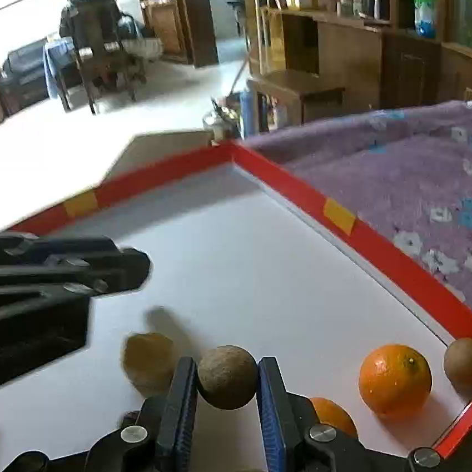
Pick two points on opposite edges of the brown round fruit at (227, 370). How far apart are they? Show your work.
Real size ≈ 2.2 cm
Edge pixels: (227, 345), (227, 410)
Apparent size = 410 − 345 = 65 px
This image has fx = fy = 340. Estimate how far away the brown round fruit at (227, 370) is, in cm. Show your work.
Distance = focal length × real size ÷ apparent size = 340 × 2.2 ÷ 65 = 11.5 cm
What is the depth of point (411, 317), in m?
0.168
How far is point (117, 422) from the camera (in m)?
0.143
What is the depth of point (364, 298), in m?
0.180
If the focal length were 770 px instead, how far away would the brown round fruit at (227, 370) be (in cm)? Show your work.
Distance = focal length × real size ÷ apparent size = 770 × 2.2 ÷ 65 = 26.1 cm
